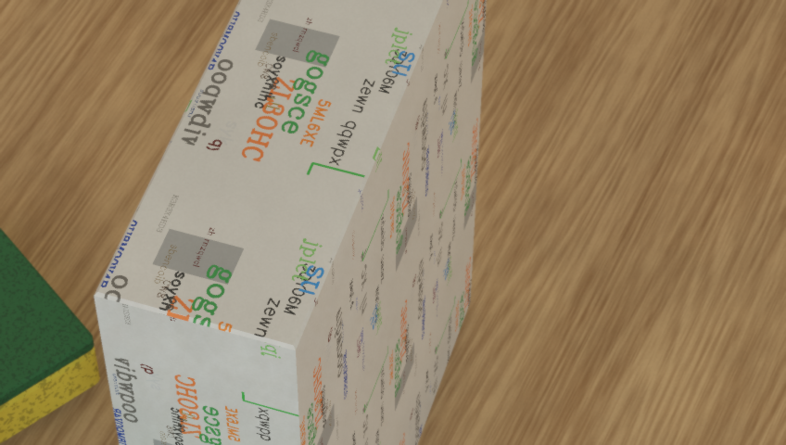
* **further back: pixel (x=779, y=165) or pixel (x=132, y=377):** Pixel (x=779, y=165).
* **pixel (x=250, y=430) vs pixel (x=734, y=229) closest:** Pixel (x=250, y=430).
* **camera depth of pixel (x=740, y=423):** 764 millimetres.
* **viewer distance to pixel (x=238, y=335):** 542 millimetres.
